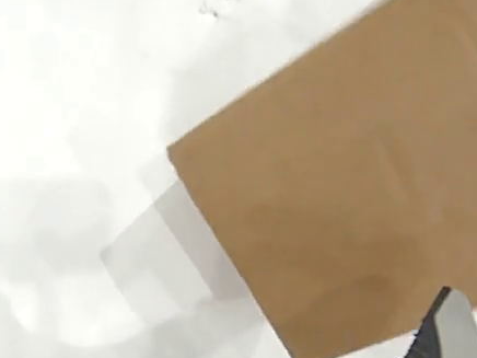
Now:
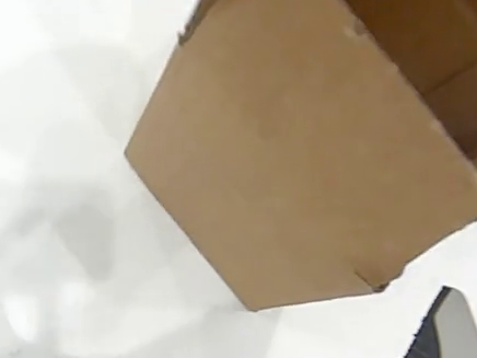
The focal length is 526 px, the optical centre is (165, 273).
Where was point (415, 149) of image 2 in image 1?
moved
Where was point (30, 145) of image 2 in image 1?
out of view
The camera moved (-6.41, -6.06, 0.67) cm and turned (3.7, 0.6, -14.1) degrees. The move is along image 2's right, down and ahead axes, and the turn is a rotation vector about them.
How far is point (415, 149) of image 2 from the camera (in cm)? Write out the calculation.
Match in image 1: it moved, so can't triangulate
Depth by eye ≈ 10.2 cm
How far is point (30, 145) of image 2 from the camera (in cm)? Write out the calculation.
Match in image 1: out of view, so can't triangulate
Depth by eye ≈ 19.3 cm
